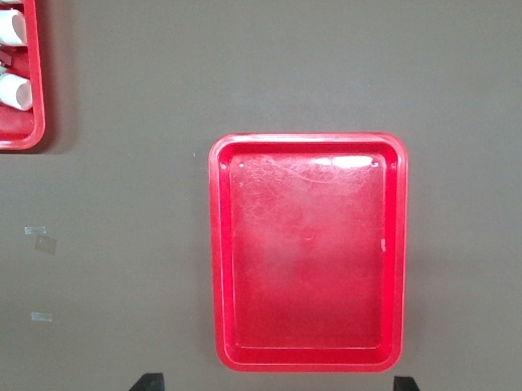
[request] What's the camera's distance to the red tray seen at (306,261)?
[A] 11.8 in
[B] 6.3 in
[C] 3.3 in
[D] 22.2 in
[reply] D
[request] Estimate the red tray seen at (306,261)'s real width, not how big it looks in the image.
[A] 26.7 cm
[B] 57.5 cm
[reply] A
